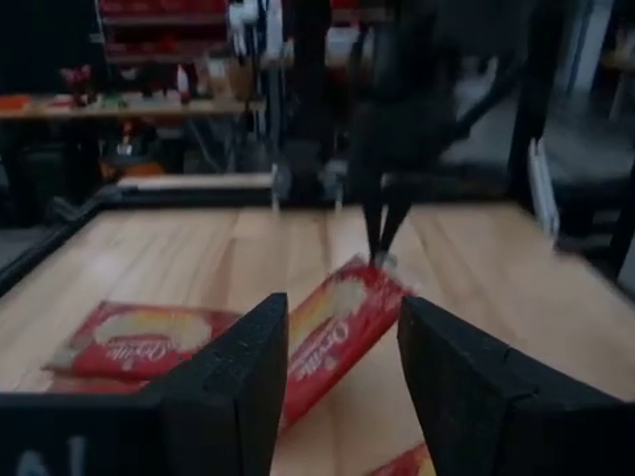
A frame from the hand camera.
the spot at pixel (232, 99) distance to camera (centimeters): 292
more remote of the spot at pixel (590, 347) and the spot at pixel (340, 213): spot at pixel (340, 213)
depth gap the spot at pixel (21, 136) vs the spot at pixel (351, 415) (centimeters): 250
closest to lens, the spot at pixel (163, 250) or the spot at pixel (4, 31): spot at pixel (163, 250)
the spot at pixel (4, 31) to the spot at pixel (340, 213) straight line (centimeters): 405
